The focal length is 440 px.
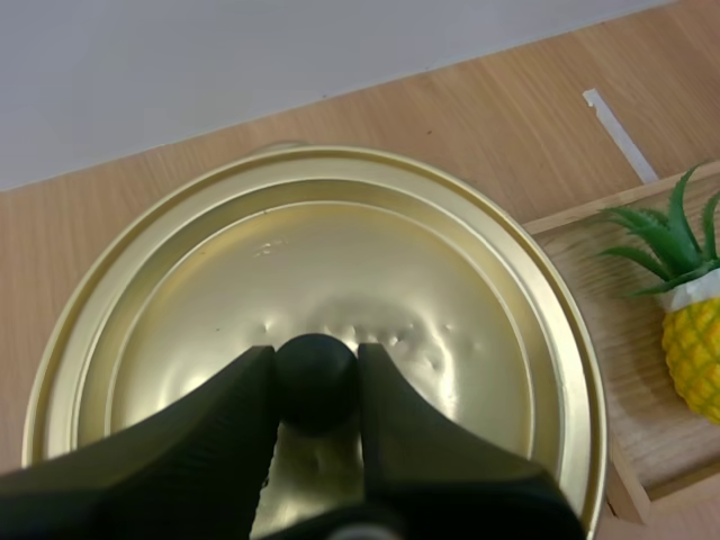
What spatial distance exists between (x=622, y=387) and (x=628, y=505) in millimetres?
60

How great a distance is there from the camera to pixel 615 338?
251 millimetres

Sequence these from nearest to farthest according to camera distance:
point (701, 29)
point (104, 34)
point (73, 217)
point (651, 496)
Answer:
1. point (651, 496)
2. point (104, 34)
3. point (73, 217)
4. point (701, 29)

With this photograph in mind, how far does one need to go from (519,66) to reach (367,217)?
0.254 metres

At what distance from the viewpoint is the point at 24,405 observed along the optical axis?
0.786 ft

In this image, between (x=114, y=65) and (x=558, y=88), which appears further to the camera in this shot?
(x=558, y=88)

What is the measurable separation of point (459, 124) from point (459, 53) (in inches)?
2.40

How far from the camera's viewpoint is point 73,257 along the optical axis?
27.2 cm

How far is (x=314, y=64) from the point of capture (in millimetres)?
296

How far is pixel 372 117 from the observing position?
31.5cm

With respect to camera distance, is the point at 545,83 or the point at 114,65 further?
the point at 545,83

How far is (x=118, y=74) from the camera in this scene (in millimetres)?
258

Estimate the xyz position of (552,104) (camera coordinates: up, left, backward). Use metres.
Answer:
(0.122, -0.137, -0.322)

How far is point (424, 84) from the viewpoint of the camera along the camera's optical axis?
0.327m

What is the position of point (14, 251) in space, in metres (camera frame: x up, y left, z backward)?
(0.011, 0.223, -0.273)

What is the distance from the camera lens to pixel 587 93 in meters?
0.326

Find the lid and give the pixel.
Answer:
(371, 259)
